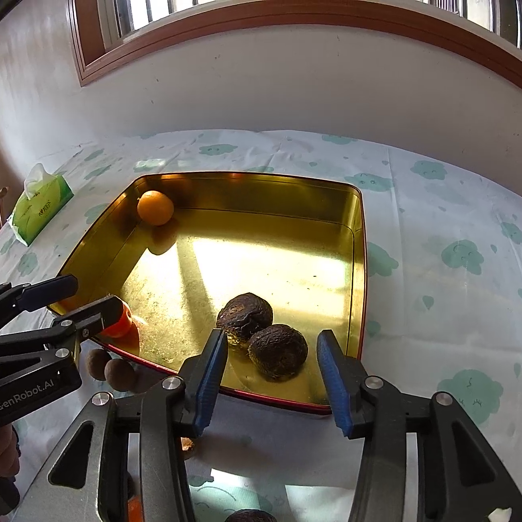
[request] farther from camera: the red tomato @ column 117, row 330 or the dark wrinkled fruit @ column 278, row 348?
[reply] The red tomato.
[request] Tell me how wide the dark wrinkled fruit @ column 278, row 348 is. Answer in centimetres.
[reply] 3.4cm.
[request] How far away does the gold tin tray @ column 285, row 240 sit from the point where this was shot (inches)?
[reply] 8.9in.
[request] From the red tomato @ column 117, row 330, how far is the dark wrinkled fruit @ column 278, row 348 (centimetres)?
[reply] 12.3cm.
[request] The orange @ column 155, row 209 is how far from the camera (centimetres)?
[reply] 23.8cm.
